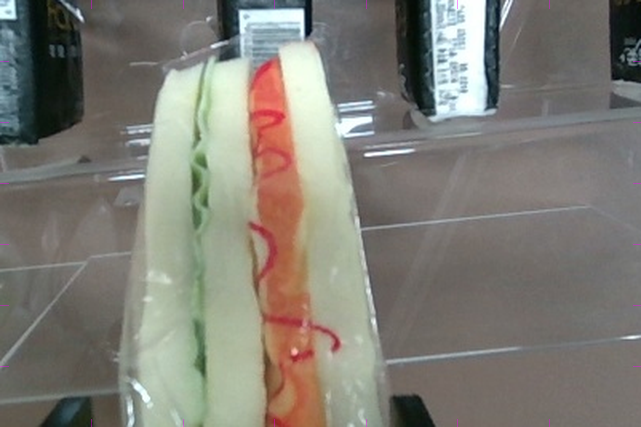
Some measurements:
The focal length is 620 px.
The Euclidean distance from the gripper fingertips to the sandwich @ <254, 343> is 1.3 in.
